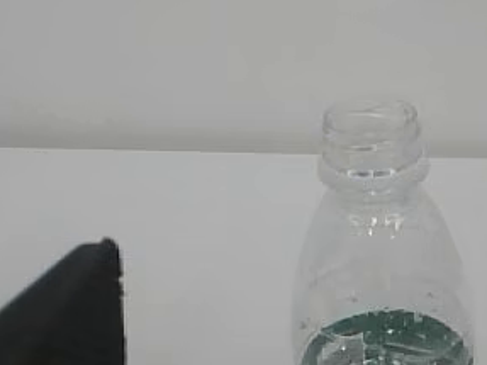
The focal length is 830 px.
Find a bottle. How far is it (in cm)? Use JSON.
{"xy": [382, 318], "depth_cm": 24.6}
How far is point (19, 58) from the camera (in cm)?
59.7
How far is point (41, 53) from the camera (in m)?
0.592
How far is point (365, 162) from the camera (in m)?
0.236
